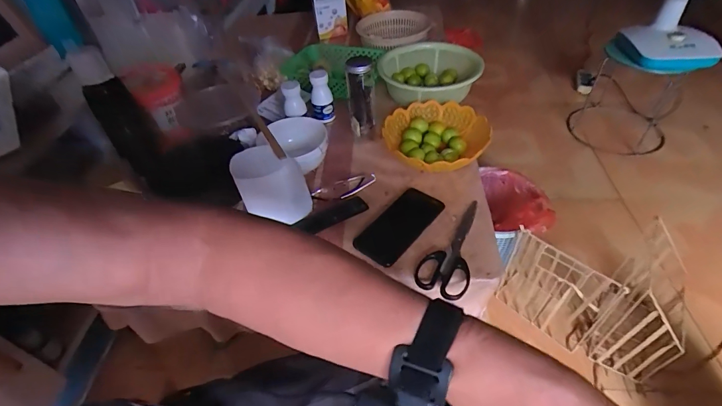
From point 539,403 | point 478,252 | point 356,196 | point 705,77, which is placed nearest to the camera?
point 539,403

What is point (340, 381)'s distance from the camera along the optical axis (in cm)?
38.1

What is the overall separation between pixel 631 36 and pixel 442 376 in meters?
1.40

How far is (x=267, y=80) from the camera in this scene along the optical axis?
0.97 m

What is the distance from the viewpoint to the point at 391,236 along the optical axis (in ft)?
1.97

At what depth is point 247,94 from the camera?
0.89 m

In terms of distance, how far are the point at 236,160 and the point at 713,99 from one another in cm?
186.3

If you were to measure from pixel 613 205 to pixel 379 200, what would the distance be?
80.1cm

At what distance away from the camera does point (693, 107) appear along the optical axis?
4.679 feet

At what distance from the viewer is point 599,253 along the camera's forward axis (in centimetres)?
103.9

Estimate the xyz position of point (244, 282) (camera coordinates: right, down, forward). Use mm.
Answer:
(-78, 54, 248)

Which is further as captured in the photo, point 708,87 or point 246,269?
point 708,87

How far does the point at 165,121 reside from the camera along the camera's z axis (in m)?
0.79

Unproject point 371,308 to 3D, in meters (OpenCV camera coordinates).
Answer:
(0.006, 0.066, 0.232)

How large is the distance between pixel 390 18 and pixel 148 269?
1.05m

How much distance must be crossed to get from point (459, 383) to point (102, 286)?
0.712 feet

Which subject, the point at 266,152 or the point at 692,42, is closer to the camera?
the point at 266,152

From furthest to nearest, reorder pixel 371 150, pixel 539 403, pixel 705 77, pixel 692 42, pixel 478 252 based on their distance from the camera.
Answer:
pixel 705 77 → pixel 692 42 → pixel 371 150 → pixel 478 252 → pixel 539 403

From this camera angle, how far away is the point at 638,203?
119.4cm

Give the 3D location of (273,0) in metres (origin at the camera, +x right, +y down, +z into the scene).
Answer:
(-0.431, -0.999, 1.828)

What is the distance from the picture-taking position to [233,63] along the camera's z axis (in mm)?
989

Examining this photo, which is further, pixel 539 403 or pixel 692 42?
pixel 692 42

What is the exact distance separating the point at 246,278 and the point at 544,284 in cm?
90.8
